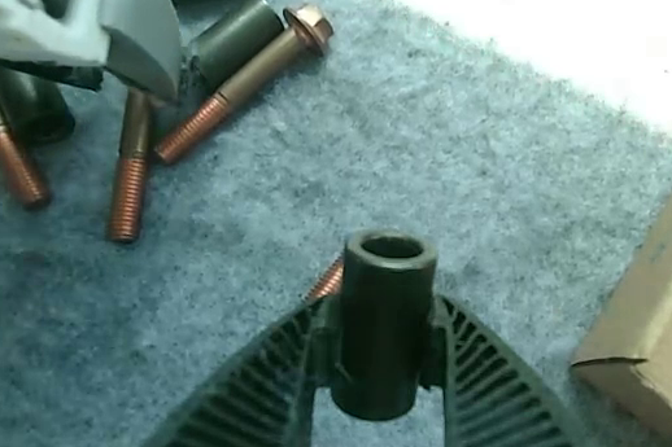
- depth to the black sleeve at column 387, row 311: 11.4 cm.
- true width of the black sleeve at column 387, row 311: 1.9 cm.
